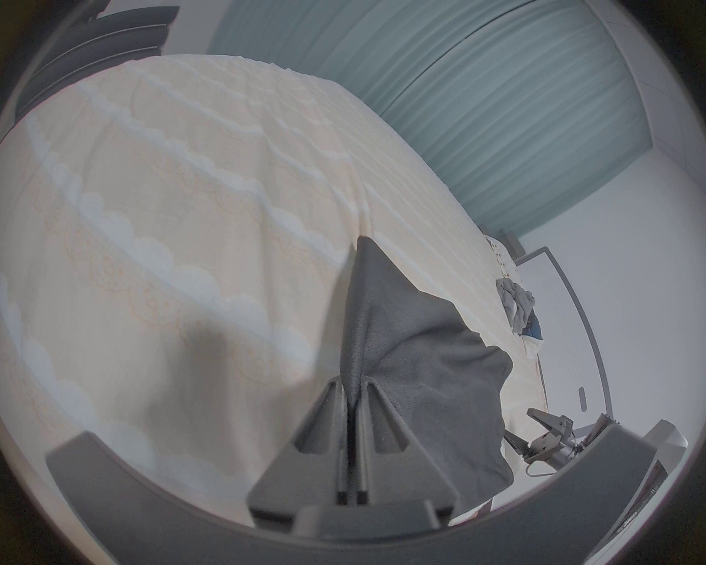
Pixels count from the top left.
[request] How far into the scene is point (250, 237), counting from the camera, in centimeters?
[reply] 10.2 cm
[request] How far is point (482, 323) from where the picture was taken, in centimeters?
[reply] 33.6 cm
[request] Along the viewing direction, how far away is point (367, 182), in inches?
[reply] 9.7 in
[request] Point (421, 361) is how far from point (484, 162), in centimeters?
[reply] 168.9 cm
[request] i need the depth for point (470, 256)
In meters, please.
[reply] 0.504 m
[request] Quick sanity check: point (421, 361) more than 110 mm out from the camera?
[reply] yes
